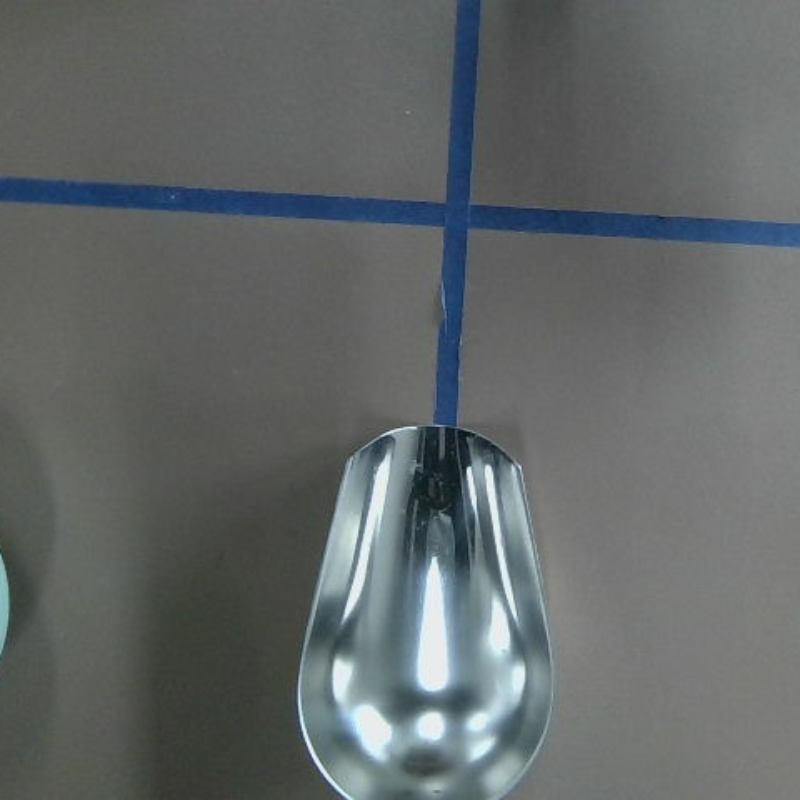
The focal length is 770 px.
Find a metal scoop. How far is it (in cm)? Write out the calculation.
Position in the image: (424, 690)
Endpoints: (312, 613), (544, 613)
Span in pixels = 544 − 312 = 232 px
Actual span ≈ 9.4 cm
Depth = focal length × actual span ÷ span in pixels = 770 × 9.4 ÷ 232 = 31.2 cm
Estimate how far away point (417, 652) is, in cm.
30.9
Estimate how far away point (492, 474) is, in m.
0.318
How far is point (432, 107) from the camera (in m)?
0.325
